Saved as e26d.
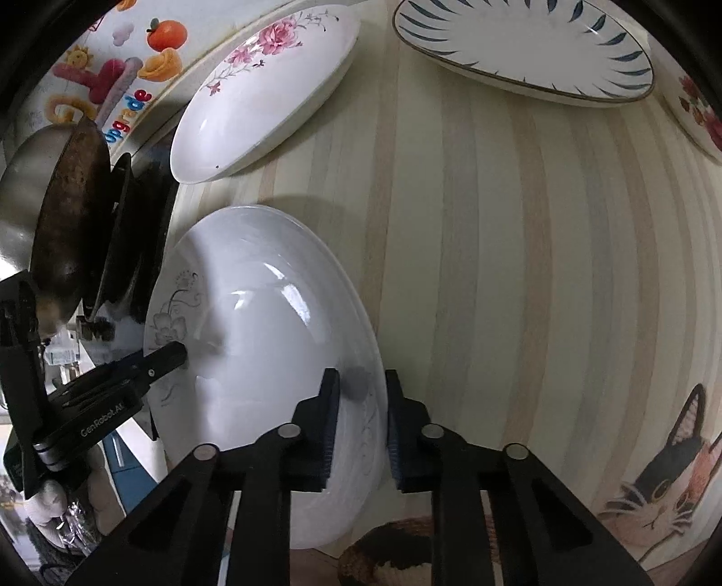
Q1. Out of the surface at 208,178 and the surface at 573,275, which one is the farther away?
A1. The surface at 208,178.

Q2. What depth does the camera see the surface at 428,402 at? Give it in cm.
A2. 11.2 cm.

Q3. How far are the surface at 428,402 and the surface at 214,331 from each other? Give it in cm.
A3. 14.4 cm.

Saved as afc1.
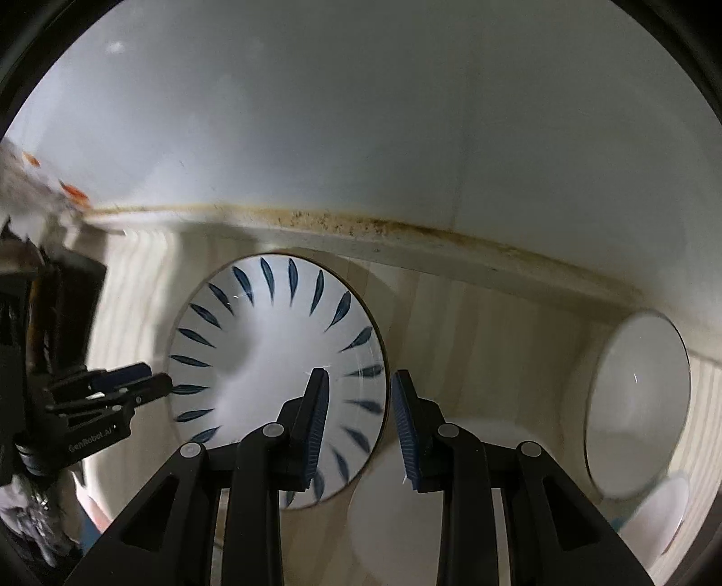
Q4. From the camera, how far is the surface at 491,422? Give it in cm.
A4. 16.1 cm.

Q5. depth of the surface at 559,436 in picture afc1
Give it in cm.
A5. 14.7 cm.

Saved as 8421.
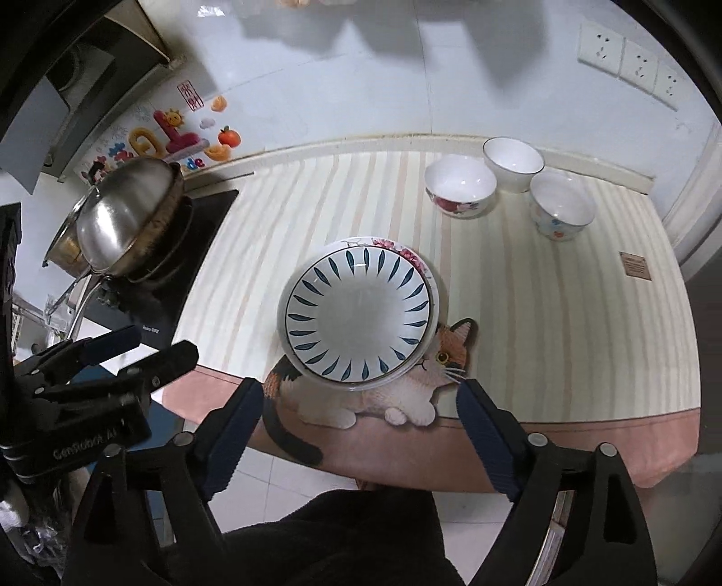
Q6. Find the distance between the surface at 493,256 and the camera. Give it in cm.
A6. 36.6 cm.

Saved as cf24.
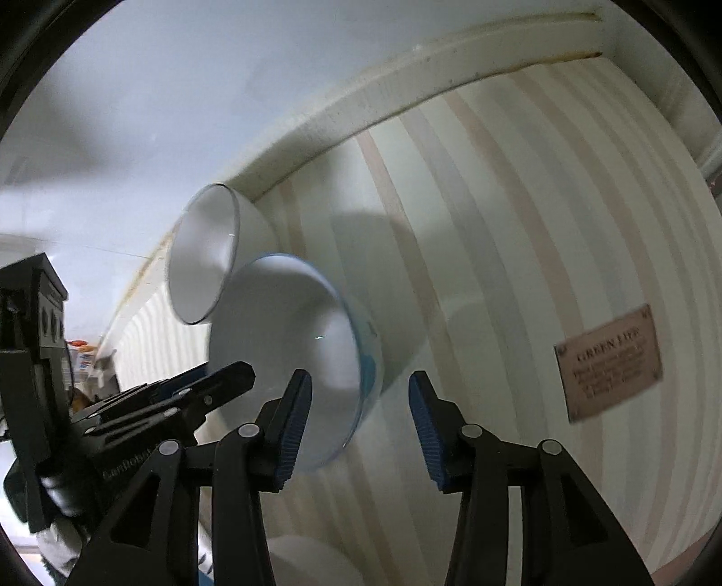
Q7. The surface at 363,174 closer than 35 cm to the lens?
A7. Yes.

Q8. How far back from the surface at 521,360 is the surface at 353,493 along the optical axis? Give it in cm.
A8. 4.0 cm.

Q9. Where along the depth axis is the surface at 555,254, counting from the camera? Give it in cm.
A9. 12.7 cm.

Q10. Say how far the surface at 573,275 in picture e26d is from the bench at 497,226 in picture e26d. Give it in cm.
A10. 4.0 cm.

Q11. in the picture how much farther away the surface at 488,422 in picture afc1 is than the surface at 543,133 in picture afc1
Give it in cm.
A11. 9.9 cm.

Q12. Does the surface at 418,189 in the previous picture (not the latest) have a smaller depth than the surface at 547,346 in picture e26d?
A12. No.

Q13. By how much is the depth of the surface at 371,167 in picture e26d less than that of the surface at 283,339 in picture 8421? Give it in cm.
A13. 20.1 cm.

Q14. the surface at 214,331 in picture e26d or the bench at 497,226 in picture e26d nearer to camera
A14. The bench at 497,226 in picture e26d.

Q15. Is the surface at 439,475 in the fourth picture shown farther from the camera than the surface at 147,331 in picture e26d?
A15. No.

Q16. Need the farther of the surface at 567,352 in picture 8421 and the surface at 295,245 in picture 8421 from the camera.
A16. The surface at 295,245 in picture 8421.

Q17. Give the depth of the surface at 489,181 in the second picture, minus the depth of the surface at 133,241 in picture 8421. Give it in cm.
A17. -27.0 cm.

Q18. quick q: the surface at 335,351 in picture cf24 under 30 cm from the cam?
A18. Yes.

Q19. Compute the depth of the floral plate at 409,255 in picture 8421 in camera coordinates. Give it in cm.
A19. 35.2 cm.

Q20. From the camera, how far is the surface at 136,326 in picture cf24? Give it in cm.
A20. 38.5 cm.

